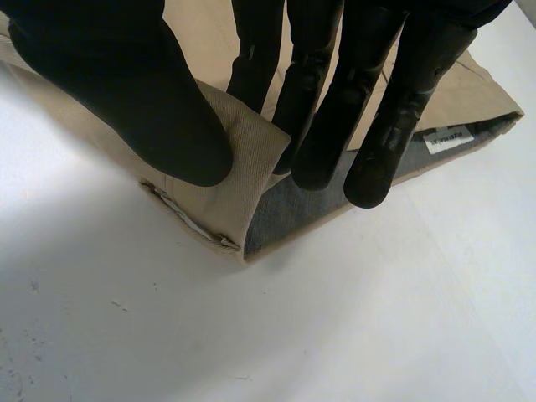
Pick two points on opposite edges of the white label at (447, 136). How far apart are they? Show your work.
True size ≈ 2.0 cm
Edge pixels: (445, 128), (451, 148)
Size in pixels = sqrt((451 - 445)^2 + (148 - 128)^2) = 21 px
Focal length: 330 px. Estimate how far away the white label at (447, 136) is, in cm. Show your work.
Depth = focal length * true size / size in pixels = 330 * 2.0 / 21 = 31.4 cm
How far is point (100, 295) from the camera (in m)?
0.139
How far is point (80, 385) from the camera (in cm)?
12.5
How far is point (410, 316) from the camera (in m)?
0.203
